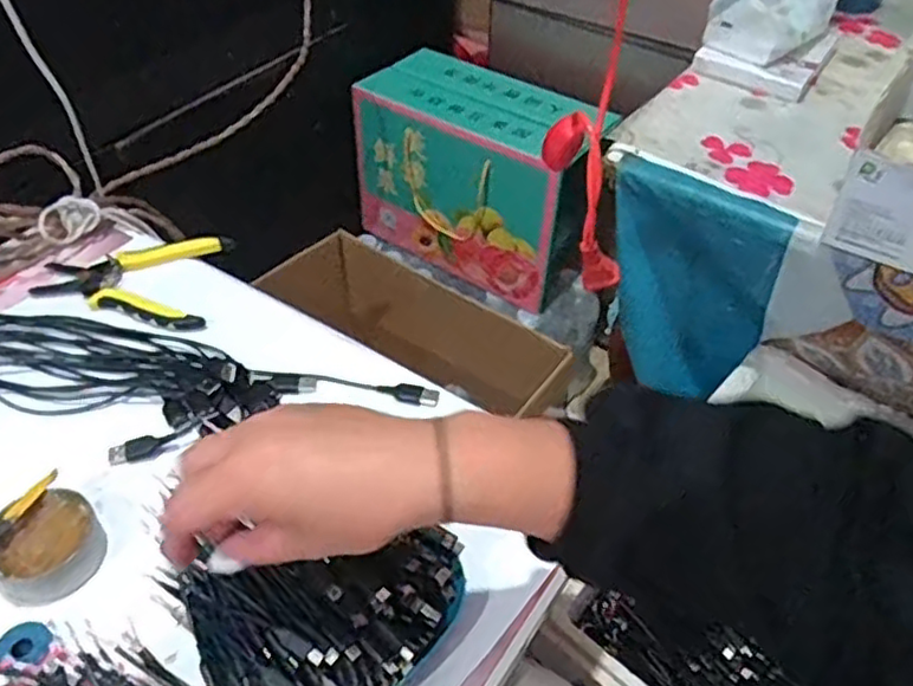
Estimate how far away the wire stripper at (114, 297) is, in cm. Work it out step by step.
Opposite edges: (30, 294), (232, 241)
True size ~ 18.3 cm
Size in pixels = sqrt((232 - 30)**2 + (294 - 241)**2) = 209 px
Focal length ~ 760 px
Depth = focal length * true size / size in pixels = 760 * 18.3 / 209 = 66.5 cm
